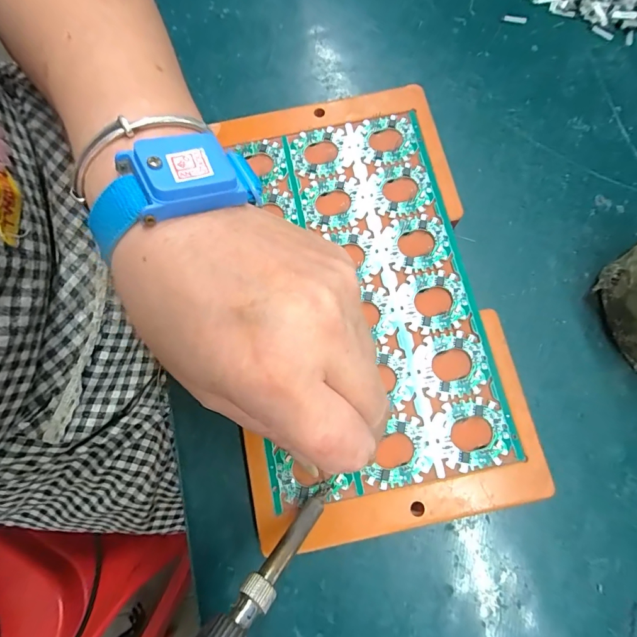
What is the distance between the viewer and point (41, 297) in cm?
20.6

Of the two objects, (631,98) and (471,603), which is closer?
(471,603)

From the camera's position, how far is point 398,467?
0.593 ft

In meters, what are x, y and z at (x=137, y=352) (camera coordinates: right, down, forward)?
(-0.137, 0.026, 0.287)

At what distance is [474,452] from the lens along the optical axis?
0.596 feet

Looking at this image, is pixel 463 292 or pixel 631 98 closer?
pixel 463 292

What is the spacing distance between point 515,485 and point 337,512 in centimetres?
8.5

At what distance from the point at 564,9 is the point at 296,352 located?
32.2 centimetres

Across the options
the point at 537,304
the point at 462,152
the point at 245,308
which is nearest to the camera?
the point at 245,308

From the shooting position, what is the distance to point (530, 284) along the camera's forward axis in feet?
0.71

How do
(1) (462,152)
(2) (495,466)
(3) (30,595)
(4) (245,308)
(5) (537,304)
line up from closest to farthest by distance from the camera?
(4) (245,308), (2) (495,466), (5) (537,304), (1) (462,152), (3) (30,595)

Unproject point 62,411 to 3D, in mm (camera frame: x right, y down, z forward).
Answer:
(-172, 63, 255)

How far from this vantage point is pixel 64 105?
159mm

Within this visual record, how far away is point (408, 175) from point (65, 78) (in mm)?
168

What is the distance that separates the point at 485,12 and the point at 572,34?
0.196 feet

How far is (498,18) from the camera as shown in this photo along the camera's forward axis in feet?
0.86

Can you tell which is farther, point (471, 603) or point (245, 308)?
point (471, 603)

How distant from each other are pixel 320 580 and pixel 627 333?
19.9 cm

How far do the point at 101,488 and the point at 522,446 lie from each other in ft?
1.02

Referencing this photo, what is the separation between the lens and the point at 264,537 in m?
0.18

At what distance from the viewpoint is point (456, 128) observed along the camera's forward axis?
24.1cm

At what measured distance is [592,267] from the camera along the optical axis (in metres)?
0.21

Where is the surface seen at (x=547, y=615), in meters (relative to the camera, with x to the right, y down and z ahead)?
(0.108, 0.139, 0.178)
